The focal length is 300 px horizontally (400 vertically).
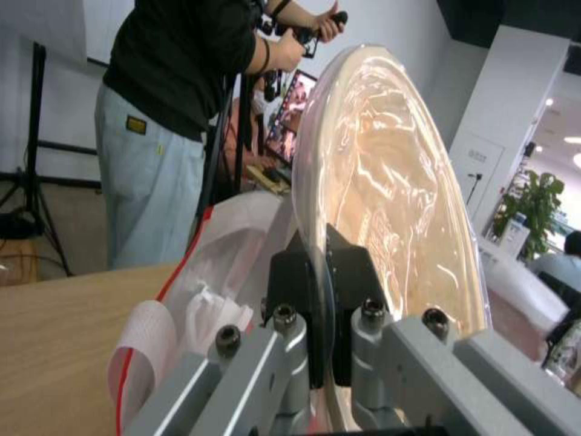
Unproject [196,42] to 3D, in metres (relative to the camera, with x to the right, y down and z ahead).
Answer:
(-0.244, -0.351, 0.762)

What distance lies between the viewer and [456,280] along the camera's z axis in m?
0.207

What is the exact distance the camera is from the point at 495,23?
4.852 meters

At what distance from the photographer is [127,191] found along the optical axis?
2.590 ft

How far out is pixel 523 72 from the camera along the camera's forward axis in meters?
4.572

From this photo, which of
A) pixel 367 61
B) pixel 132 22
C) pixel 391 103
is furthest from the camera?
pixel 132 22

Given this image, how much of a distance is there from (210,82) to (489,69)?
220.21 inches

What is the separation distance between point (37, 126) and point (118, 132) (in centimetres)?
98.9

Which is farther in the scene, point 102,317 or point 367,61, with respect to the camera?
point 102,317

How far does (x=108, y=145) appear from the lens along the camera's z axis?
77.1 centimetres

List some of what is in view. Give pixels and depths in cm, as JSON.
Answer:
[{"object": "bowl", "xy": [387, 193], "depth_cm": 20.5}]

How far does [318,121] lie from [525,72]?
6000 mm

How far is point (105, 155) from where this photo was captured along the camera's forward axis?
0.788 metres

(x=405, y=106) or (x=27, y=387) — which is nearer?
(x=405, y=106)

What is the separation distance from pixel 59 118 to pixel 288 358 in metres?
2.520

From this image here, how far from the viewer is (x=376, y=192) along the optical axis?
0.202m

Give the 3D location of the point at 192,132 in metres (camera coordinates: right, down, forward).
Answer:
(-0.274, -0.188, 0.824)

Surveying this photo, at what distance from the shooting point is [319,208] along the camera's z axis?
126 millimetres
